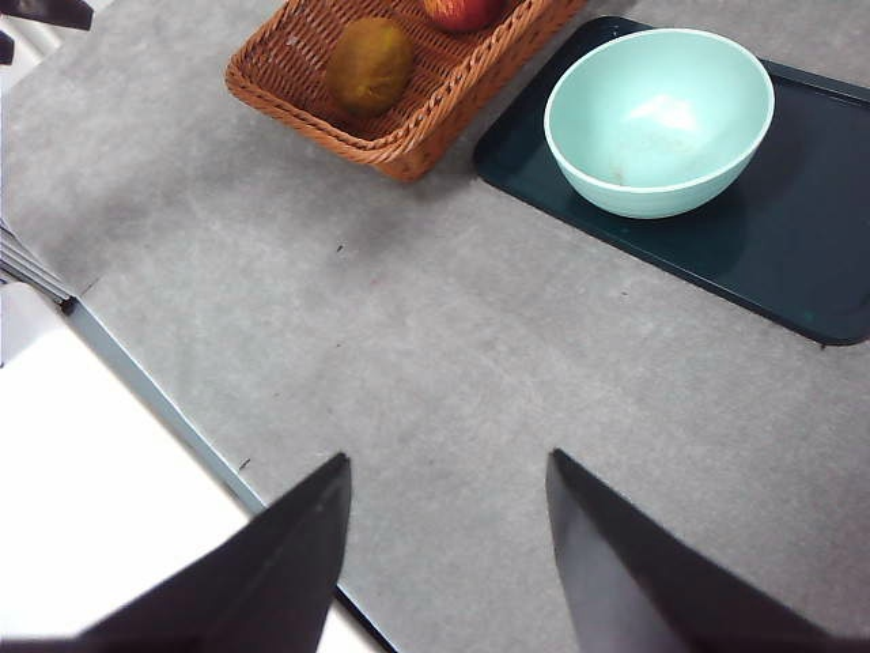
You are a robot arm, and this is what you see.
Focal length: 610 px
Query: Which way should the gripper move sideways to get away from the yellowish fruit at (367, 63), left or right?
Result: right
Query: In the camera frame, which vertical direction should the end effector take to move away from the basket at (409, 144): up or down?
Result: down
Query: Considering only the image, should the basket at (409, 144) be slid left or right to align with the gripper?
Result: right
Query: Would the fingertips go beyond being level with the basket at (409, 144) if the gripper moved 20 centimetres the way it points?
Result: No
